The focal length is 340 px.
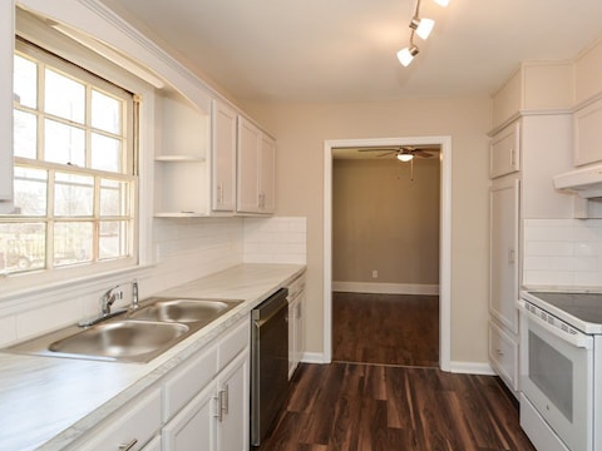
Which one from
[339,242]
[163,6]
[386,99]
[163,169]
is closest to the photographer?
[163,6]

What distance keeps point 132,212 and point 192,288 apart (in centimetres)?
61

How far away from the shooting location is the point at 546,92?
2306 millimetres

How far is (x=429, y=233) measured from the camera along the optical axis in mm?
6004

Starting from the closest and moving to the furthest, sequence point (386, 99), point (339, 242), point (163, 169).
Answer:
point (163, 169)
point (386, 99)
point (339, 242)

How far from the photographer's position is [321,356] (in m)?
3.33

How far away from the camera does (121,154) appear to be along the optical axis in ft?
6.65

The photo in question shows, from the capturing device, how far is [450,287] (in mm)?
3053

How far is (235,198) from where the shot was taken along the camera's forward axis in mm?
2546

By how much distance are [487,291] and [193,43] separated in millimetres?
3060

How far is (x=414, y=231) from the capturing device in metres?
6.08

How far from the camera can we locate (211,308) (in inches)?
77.8

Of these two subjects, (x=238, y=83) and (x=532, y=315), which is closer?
(x=532, y=315)

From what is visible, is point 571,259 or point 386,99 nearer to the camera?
point 571,259

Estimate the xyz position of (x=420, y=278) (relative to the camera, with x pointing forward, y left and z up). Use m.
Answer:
(6.10, -2.20, -0.97)

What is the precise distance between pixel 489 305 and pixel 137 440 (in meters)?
2.88

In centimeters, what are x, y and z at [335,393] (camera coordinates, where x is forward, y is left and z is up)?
(271, -28, -134)

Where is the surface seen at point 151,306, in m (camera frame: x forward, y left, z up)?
(1.93, 0.80, -0.44)

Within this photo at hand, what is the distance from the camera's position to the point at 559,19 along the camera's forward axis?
6.03 feet

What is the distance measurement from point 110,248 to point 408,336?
10.9 ft

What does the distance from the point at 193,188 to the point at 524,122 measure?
232 centimetres

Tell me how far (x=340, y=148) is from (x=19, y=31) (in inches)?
97.0

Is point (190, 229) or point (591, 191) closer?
point (591, 191)
